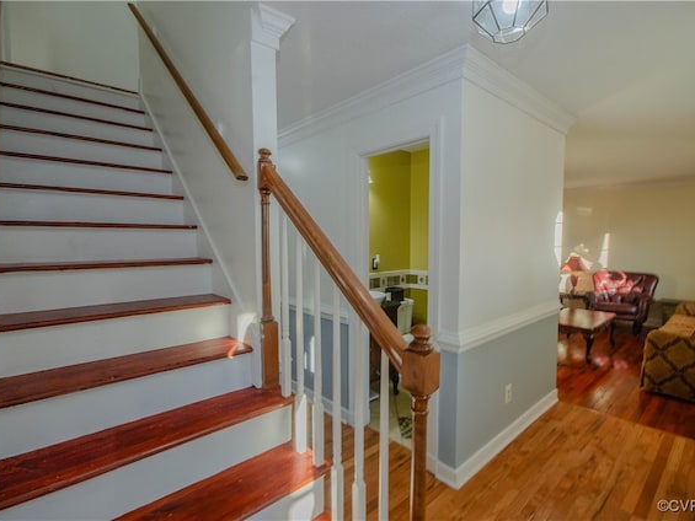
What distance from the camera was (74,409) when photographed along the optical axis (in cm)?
111

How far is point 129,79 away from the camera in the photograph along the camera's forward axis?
144 inches

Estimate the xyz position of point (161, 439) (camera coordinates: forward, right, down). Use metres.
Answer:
(1.12, -0.60, 0.58)

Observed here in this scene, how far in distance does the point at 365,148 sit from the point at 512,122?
959mm

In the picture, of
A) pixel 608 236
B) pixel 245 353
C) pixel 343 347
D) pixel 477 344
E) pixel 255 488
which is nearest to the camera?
pixel 255 488

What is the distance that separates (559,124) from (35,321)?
3.40m

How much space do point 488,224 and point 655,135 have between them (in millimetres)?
2551

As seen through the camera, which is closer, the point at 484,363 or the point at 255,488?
the point at 255,488

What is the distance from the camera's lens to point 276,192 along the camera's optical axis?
136cm

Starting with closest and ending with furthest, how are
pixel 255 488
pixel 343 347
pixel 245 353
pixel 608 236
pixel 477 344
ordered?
pixel 255 488 → pixel 245 353 → pixel 477 344 → pixel 343 347 → pixel 608 236

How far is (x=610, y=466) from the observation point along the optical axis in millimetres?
2207

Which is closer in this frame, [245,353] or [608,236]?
[245,353]

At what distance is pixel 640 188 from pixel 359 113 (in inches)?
246

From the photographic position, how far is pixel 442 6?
60.0 inches

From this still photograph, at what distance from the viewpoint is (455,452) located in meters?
2.06

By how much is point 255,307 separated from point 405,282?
298cm

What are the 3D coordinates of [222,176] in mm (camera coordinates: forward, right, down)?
(1691, -608, -407)

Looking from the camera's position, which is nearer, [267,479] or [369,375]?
[267,479]

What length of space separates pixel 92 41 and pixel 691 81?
4.91 meters

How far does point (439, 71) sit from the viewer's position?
6.45 ft

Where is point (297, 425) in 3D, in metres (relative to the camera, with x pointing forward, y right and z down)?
(1.38, -0.20, 0.65)

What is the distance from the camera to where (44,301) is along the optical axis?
1.36m

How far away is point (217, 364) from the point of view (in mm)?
1407
